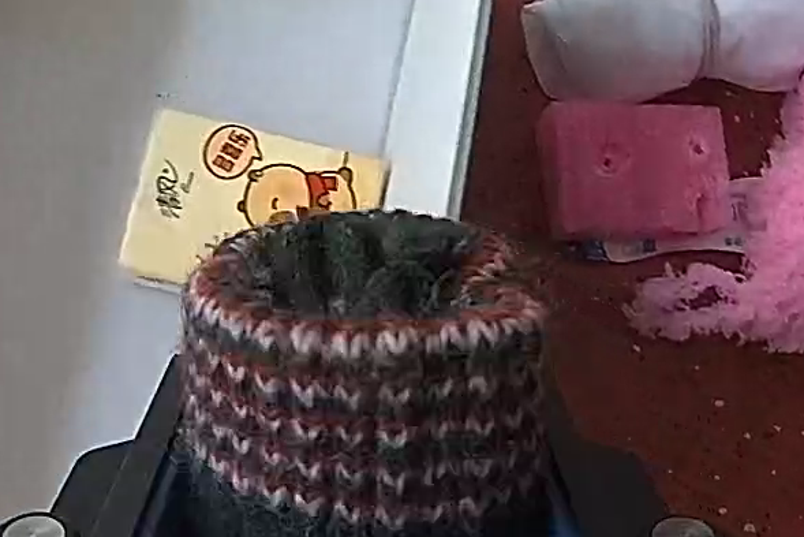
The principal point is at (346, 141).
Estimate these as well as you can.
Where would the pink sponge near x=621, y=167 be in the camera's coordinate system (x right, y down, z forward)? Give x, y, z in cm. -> (9.0, 0.2, 28.0)
